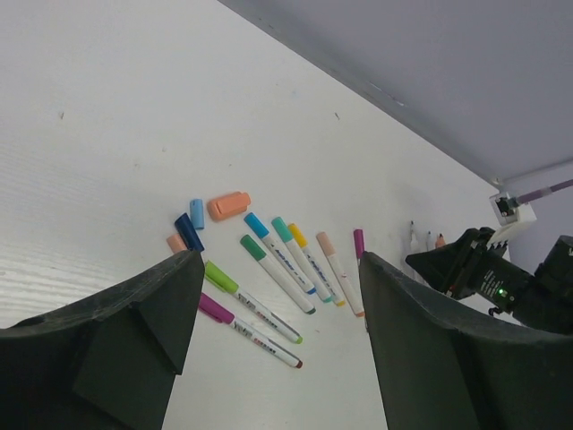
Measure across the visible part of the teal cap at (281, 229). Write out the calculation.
Real span ≈ 3.1 cm
Edge pixels: (275, 218), (288, 240)
Span in pixels = √((288 − 275)² + (240 − 218)²) = 26 px
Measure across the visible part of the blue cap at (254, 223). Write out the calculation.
Real span ≈ 3.0 cm
Edge pixels: (247, 215), (265, 236)
Span in pixels = √((265 − 247)² + (236 − 215)²) = 28 px
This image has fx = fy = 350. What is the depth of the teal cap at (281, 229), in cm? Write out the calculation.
Depth = focal length × real span / span in pixels = 350 × 3.1 / 26 = 41.7 cm
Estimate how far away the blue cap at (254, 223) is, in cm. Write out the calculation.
Depth = focal length × real span / span in pixels = 350 × 3.0 / 28 = 37.5 cm
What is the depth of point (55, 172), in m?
0.291
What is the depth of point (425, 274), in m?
0.512
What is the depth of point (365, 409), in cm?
43.2
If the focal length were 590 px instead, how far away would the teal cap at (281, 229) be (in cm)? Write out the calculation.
Depth = focal length × real span / span in pixels = 590 × 3.1 / 26 = 70.3 cm
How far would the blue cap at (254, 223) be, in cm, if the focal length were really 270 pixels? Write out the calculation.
Depth = focal length × real span / span in pixels = 270 × 3.0 / 28 = 28.9 cm
